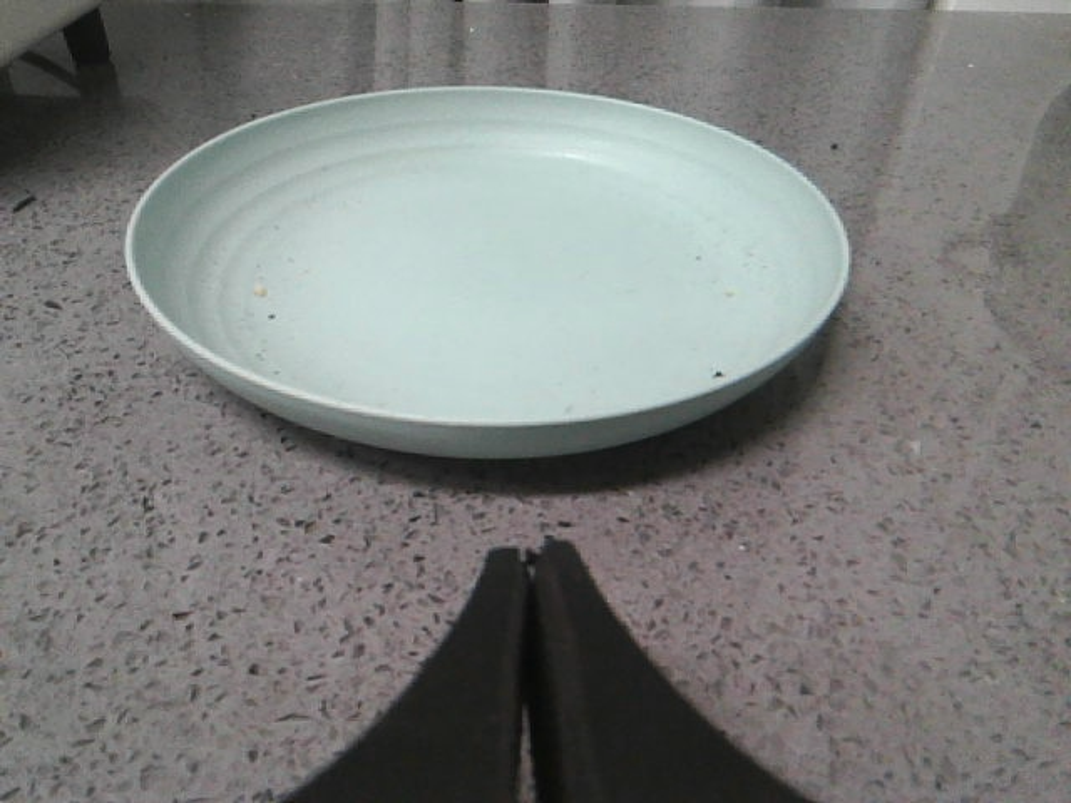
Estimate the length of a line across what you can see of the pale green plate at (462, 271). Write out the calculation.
Real span ~ 18.2 cm
Edges: (129, 271), (847, 271)
Span in pixels = 847 - 129 = 718 px
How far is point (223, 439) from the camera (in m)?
0.197
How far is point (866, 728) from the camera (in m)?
0.147
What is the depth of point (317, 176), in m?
0.291
